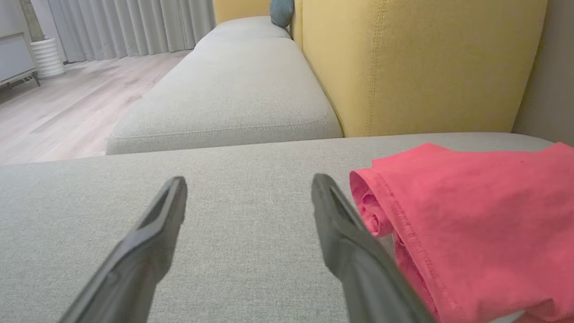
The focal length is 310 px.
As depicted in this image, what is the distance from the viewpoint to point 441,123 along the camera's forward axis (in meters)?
0.628

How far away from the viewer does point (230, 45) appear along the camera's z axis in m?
1.425

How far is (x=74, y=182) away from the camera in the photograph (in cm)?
42.4

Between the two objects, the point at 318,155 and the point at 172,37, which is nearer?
the point at 318,155

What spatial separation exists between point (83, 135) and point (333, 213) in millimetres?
1825

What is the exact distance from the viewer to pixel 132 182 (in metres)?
0.411

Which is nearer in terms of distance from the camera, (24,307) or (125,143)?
(24,307)

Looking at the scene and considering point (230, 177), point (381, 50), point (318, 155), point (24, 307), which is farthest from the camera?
point (381, 50)

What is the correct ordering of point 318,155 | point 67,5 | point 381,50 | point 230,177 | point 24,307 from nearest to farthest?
point 24,307
point 230,177
point 318,155
point 381,50
point 67,5

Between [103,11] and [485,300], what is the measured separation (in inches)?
169.05

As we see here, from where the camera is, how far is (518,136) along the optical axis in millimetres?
543

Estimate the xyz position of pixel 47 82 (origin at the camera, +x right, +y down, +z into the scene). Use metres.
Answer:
(-2.340, -0.779, 2.743)

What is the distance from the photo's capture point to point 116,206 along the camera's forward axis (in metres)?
0.364

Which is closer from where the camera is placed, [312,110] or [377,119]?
[377,119]

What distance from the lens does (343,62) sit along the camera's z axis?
717 millimetres

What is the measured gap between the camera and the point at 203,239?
0.309m

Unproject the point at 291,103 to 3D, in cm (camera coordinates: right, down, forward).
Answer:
(0.9, -13.6, 74.2)

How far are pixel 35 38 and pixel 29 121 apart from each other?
1.620 meters

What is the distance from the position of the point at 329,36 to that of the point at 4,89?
10.987ft

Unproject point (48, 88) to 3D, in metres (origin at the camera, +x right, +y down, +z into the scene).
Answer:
(-2.173, -0.673, 2.556)

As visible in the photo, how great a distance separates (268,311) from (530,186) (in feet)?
0.717

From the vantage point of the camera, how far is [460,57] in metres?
0.571

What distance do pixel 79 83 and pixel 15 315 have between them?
9.816ft
